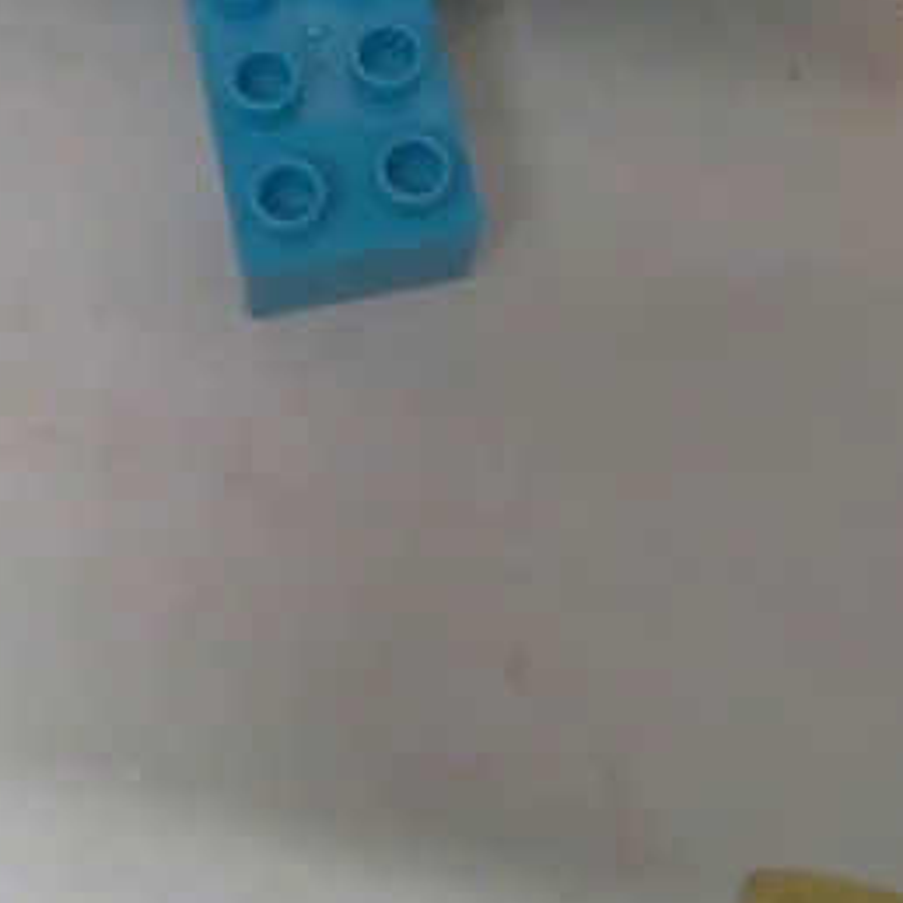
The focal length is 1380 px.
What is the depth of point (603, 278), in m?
0.19
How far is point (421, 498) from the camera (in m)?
0.19
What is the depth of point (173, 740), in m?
0.18
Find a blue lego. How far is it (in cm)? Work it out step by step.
Position in the image: (323, 148)
Edges: (206, 106), (443, 58)
Size in the image = √((443 − 206)² + (106 − 58)²) = 242 px
Physical size ≈ 3.2 cm
Distance from the camera = focal length × physical size / size in the image = 1380 × 3.2 / 242 = 18.2 cm
